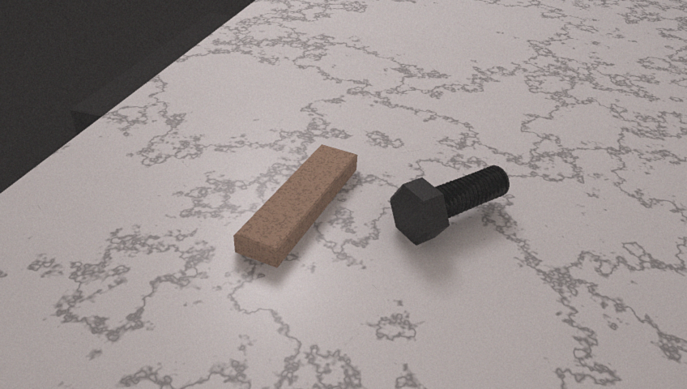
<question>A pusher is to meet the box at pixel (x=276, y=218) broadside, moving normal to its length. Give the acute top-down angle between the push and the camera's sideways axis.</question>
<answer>23°</answer>
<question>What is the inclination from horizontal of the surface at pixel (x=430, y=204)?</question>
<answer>60°</answer>
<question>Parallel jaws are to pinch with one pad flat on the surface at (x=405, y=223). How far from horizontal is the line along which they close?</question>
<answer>0°</answer>
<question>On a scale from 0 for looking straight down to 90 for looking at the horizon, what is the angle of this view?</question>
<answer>53°</answer>
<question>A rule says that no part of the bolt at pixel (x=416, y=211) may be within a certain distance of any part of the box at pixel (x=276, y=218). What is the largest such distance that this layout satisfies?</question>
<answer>2.9 cm</answer>
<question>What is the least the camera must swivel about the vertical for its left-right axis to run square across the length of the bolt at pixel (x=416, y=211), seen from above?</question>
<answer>55°</answer>
